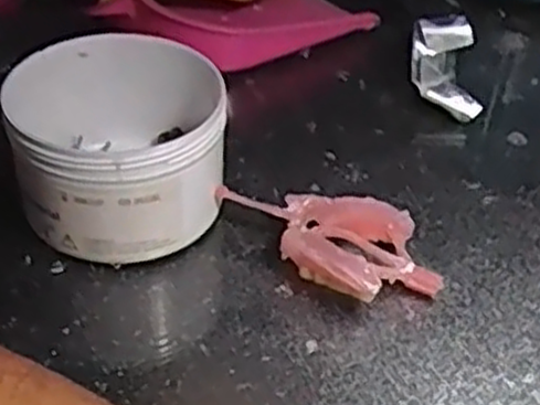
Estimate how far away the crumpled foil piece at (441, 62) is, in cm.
47.3
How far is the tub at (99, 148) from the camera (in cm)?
37.4
